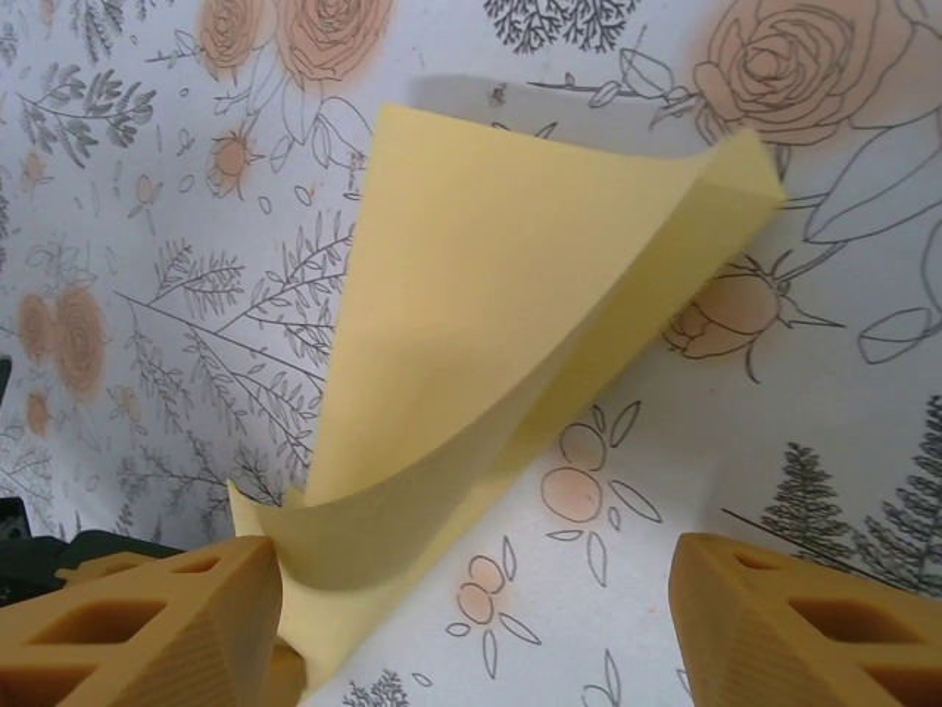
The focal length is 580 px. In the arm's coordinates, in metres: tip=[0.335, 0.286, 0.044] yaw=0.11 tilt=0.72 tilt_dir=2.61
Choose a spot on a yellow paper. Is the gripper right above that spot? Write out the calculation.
Yellow paper: pixel (518, 261)
Going straight down, the gripper lands at: (556, 516)
Offset right in the image ≈ 0.001 m
Offset up in the image ≈ 0.049 m
Image right, in the arm's axes = (cos(yaw), sin(yaw)) = (cos(0.11), sin(0.11)) = (0.994, 0.110)
Image up, in the arm's axes = (-sin(yaw), cos(yaw)) = (-0.110, 0.994)
Move = offset right × image right + offset up × image up = 0.001 × (0.994, 0.110) + 0.049 × (-0.110, 0.994) = (-0.004, 0.049) m
Goal = tip + move = (0.335, 0.286) + (-0.004, 0.049) = (0.331, 0.335) m
Distance to move = √((-0.004)² + 0.049²) = 0.049 m
Lined up (within 0.02 m)? 0.049 ≥ 0.02, so no
